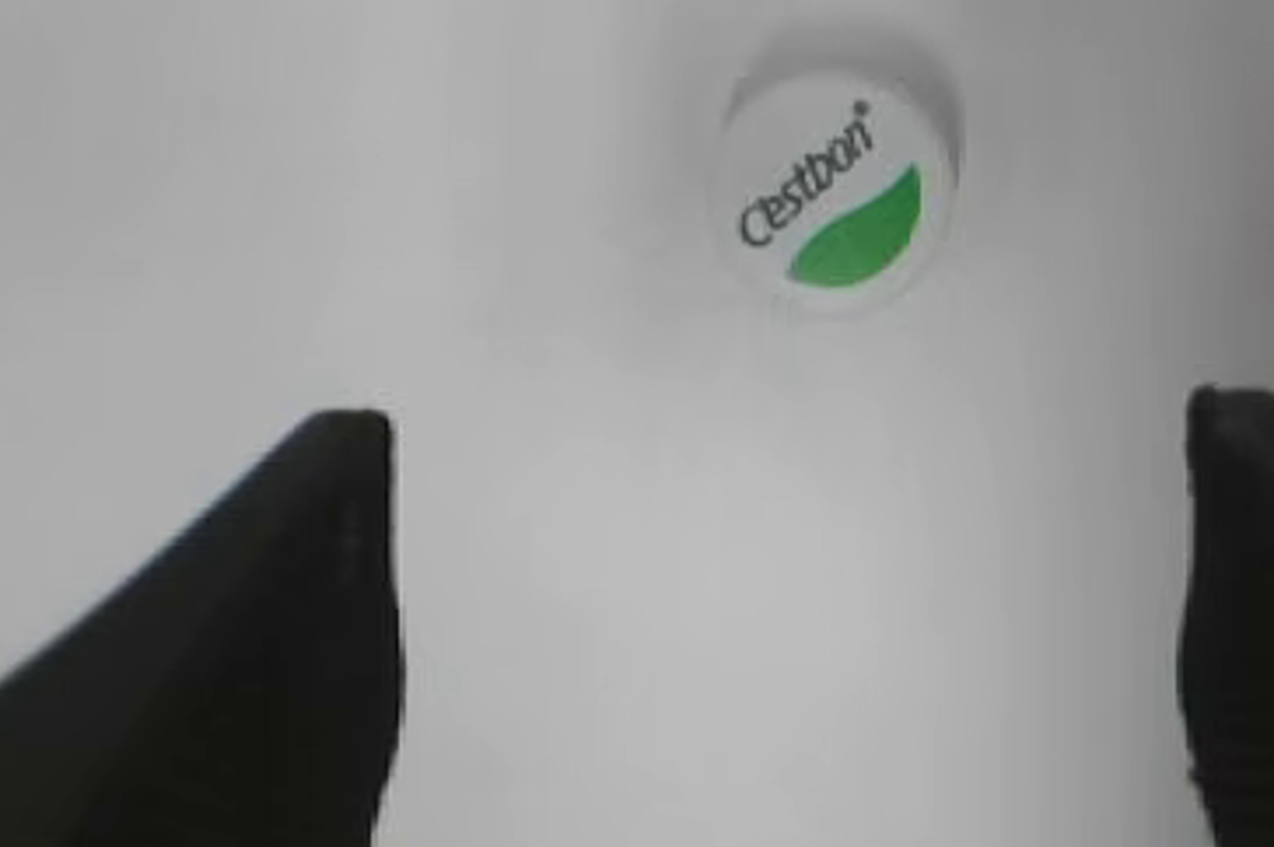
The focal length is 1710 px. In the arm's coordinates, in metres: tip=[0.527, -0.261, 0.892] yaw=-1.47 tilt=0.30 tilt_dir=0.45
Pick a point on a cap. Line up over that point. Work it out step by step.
Cap: pixel (845, 190)
Where the gripper would land: (851, 289)
Offset right in the picture ≈ -0.001 m
Offset up in the picture ≈ 0.012 m
Picture right, in the arm's axes = (cos(yaw), sin(yaw)) = (cos(-1.47), sin(-1.47)) = (0.101, -0.995)
Picture up, in the arm's axes = (-sin(yaw), cos(yaw)) = (0.995, 0.101)
Move = offset right × picture right + offset up × picture up = -0.001 × (0.101, -0.995) + 0.012 × (0.995, 0.101) = (0.012, 0.002) m
Target = tip + move = (0.527, -0.261) + (0.012, 0.002) = (0.539, -0.259) m
Distance to move = √(0.012² + 0.002²) = 0.012 m
Lined up to begin with (within 0.02 m)? 0.012 < 0.02, so yes
